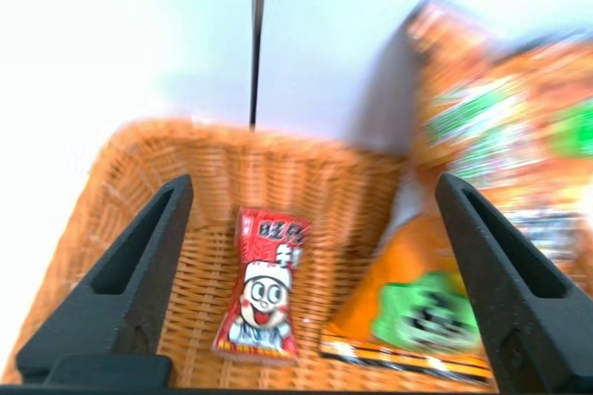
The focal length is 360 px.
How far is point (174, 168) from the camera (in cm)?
22.7
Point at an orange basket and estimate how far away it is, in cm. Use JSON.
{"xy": [324, 180], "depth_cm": 22.8}
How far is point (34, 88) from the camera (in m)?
0.22
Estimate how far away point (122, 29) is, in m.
0.17
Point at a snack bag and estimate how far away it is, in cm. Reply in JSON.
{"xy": [255, 332], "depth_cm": 19.4}
